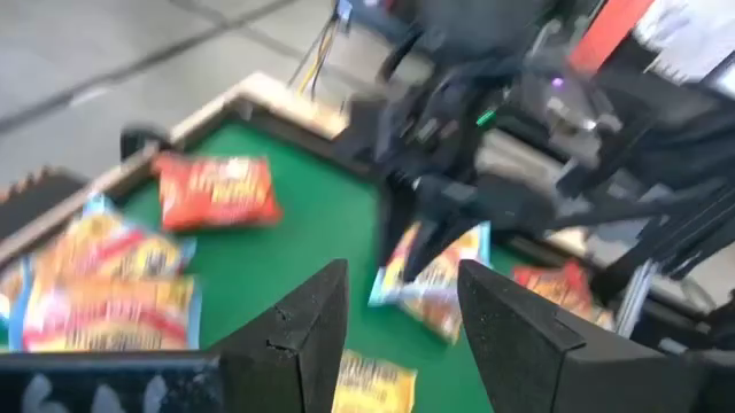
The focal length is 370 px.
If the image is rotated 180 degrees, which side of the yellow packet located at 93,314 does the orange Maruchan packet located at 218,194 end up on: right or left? left
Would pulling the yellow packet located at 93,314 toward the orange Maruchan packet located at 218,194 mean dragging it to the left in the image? no
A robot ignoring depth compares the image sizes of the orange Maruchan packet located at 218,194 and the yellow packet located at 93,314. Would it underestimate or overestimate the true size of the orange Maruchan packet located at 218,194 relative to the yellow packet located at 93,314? underestimate
